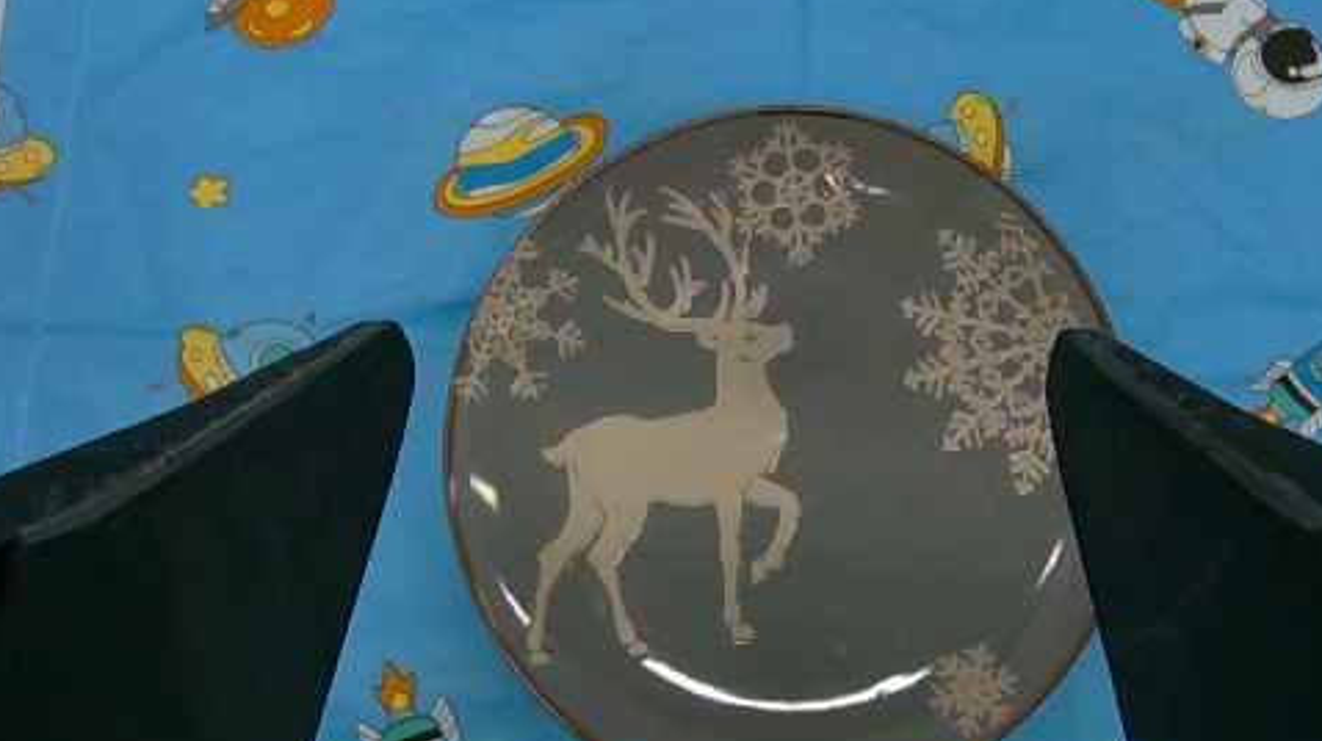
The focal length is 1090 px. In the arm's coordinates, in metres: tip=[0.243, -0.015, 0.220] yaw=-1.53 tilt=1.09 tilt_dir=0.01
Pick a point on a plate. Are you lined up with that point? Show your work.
Plate: at (781, 429)
Spot straight below the gripper: (720, 409)
Gap right in the image ≈ 0.020 m
Gap up in the image ≈ -0.007 m
Image right, in the arm's axes = (cos(yaw), sin(yaw)) = (cos(-1.53), sin(-1.53)) = (0.041, -0.999)
Image up, in the arm's axes = (-sin(yaw), cos(yaw)) = (0.999, 0.041)
Move = gap right * image right + gap up * image up = 0.020 * (0.041, -0.999) + (-0.007) * (0.999, 0.041) = (-0.006, -0.020) m
New position = tip + move = (0.243, -0.015) + (-0.006, -0.020) = (0.237, -0.035) m
Distance to move = sqrt((-0.006)^2 + (-0.020)^2) = 0.021 m
Lined up (within 0.02 m)? 0.021 >= 0.02, so no
